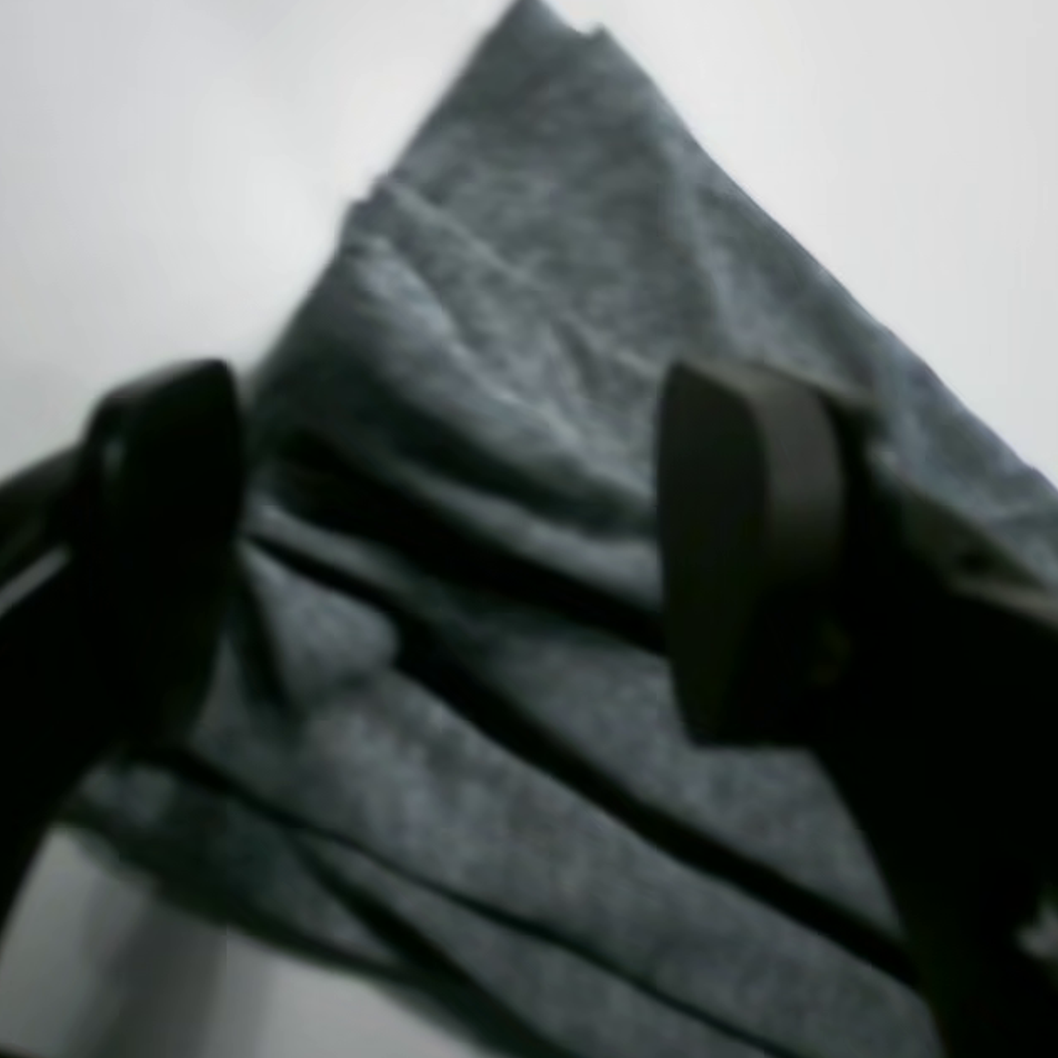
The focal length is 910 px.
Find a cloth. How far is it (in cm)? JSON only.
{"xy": [437, 803], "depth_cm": 17.7}
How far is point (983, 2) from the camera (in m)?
0.27
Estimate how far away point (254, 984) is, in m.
0.16
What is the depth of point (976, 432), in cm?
24.4
